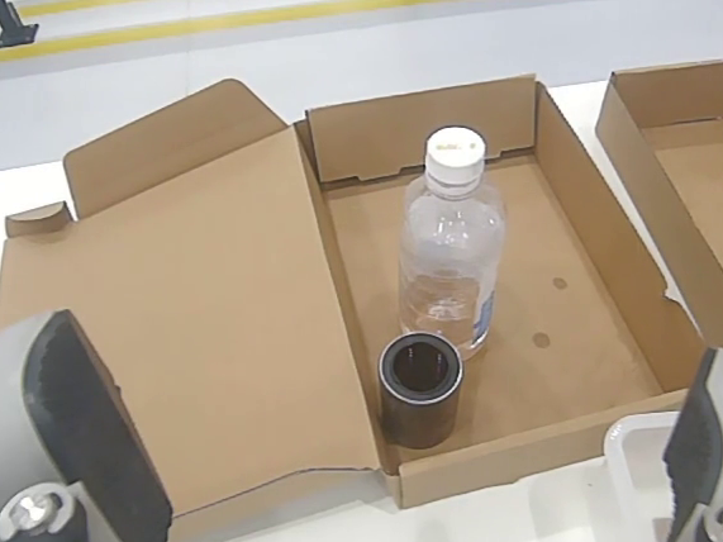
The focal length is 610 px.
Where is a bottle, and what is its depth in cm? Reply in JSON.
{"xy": [455, 222], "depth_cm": 33.2}
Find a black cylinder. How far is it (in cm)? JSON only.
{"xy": [422, 370], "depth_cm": 38.3}
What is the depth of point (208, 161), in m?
0.507
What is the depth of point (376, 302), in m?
0.479
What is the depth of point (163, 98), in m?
1.984
